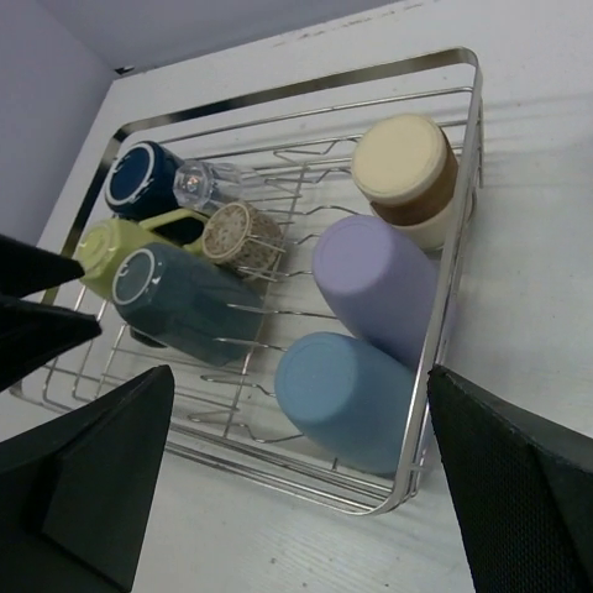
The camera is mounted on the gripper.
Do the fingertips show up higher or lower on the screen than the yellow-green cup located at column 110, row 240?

Lower.

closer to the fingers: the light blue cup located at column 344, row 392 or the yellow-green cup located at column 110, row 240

The light blue cup.

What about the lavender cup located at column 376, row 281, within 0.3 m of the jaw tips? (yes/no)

Yes.

